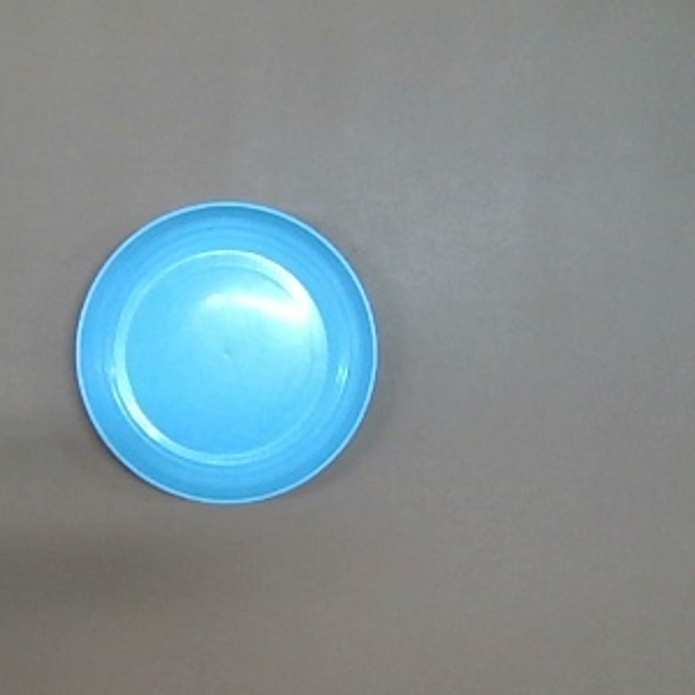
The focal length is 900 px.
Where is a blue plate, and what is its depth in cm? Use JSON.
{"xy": [228, 353], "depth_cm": 60.5}
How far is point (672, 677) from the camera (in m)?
0.626
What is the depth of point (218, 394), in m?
0.607
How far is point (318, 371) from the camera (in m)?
0.604
